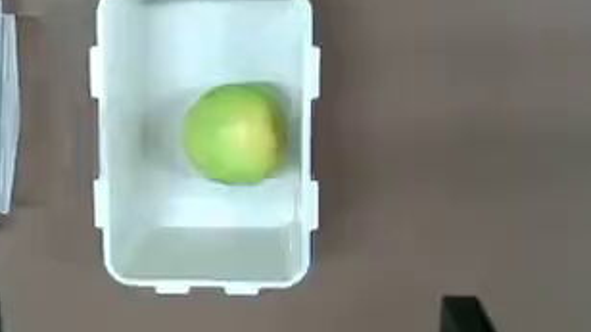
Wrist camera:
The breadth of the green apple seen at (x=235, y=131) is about 8 centimeters.
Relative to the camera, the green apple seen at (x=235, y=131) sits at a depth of 56 centimeters.
